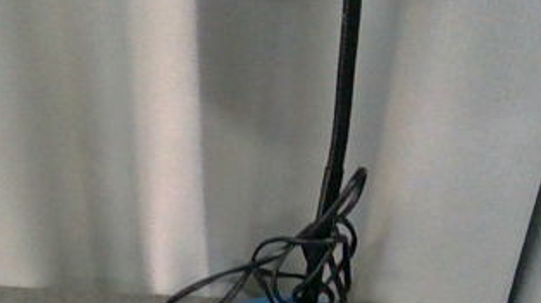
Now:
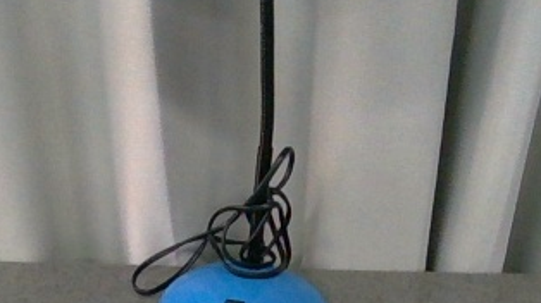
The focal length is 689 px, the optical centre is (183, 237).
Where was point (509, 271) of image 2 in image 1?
out of view
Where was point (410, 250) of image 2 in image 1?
[493, 286]
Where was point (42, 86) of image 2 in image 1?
[50, 79]
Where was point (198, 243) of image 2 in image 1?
[240, 275]
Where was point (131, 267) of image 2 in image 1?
[156, 299]
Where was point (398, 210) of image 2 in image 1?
[484, 241]
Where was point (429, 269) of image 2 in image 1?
out of view
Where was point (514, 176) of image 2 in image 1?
out of view
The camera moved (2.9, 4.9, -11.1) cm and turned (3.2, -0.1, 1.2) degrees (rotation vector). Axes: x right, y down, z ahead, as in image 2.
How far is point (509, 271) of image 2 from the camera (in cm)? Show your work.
Match in image 1: out of view, so can't triangulate
Depth ≈ 64.8 cm
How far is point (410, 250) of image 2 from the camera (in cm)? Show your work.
Match in image 1: (493, 286)
Lens distortion: small
With the camera's turn undone = (493, 286) rotated by (-3.2, 0.1, -1.2) degrees = (497, 318)
Parallax in x = 497 - 410 = 87 px
Pixels from centre = 497 - 183 = 314 px
Depth = (focal length * move right - pixels from centre * move ahead) / parallax = (689 * 2.9 - 314 * (-11.1)) / 87 = (1998.1 - (-3485.4)) / 87 = 5483.5 / 87 = 63.0 cm
